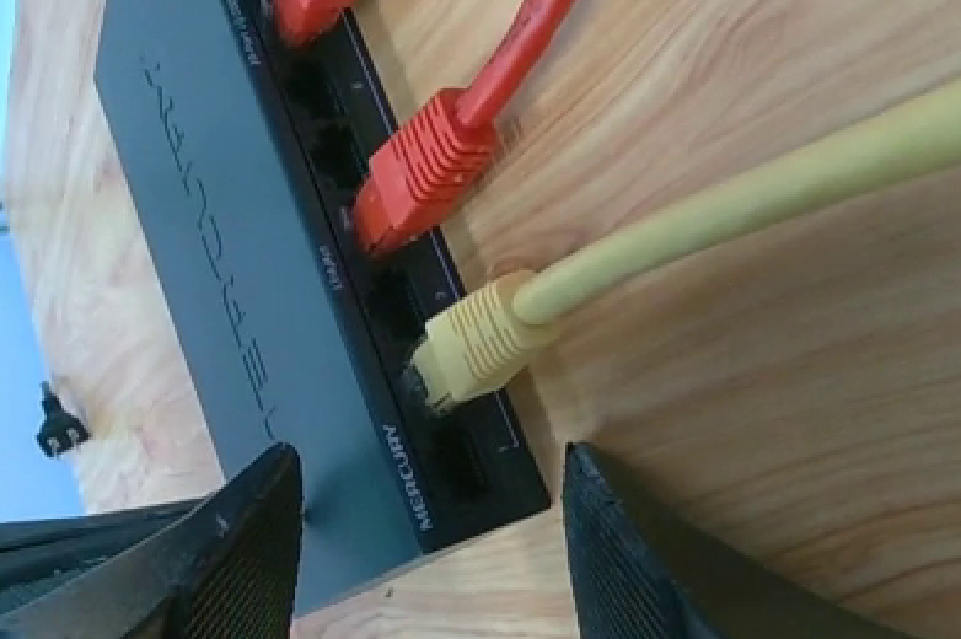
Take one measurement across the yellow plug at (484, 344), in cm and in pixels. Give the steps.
Actual size ≈ 1.4 cm
Edges: (458, 304), (508, 382)
Size in pixels = √((508 - 458)² + (382 - 304)²) = 93 px
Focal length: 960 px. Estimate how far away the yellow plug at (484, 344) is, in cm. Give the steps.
Distance = focal length × actual size / size in pixels = 960 × 1.4 / 93 = 14.5 cm
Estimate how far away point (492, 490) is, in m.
0.16
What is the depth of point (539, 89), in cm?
13.9
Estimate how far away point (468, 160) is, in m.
0.14
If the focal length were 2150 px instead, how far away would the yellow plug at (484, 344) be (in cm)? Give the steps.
Distance = focal length × actual size / size in pixels = 2150 × 1.4 / 93 = 32.4 cm
